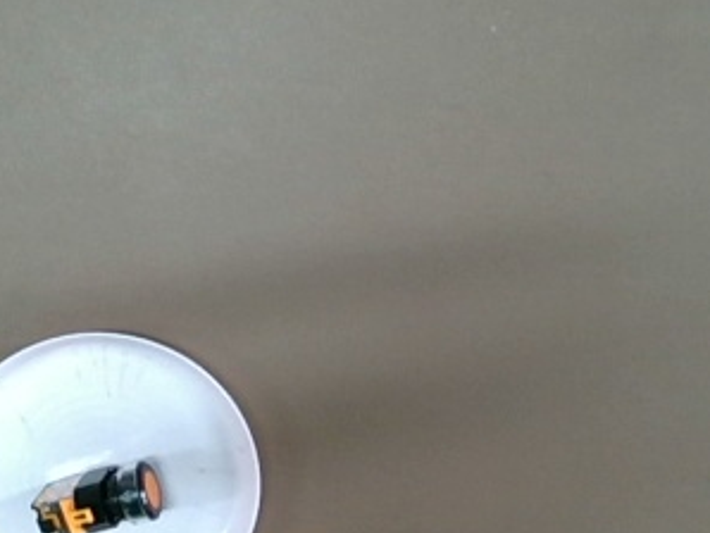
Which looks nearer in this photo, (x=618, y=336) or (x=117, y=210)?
(x=117, y=210)

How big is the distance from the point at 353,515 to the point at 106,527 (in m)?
0.152

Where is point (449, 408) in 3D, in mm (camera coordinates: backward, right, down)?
(-560, 56, 86)

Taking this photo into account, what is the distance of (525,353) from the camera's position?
56.4 cm

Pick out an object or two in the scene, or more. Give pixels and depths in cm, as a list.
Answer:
- switch (101, 500): 49.4 cm

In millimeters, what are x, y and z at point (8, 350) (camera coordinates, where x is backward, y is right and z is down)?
(-515, -201, 48)

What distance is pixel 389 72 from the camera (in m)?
0.533

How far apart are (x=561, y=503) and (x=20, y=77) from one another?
1.338 ft

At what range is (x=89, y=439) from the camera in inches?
20.68

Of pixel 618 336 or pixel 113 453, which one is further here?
pixel 618 336

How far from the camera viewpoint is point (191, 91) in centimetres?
51.6

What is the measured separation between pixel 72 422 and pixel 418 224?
232 millimetres

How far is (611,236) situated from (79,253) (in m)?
0.309

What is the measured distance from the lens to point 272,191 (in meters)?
0.529

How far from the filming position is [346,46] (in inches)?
20.76

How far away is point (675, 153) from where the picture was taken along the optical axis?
56.4 cm

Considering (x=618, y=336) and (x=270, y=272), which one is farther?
(x=618, y=336)

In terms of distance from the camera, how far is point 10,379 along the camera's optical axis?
0.509 metres
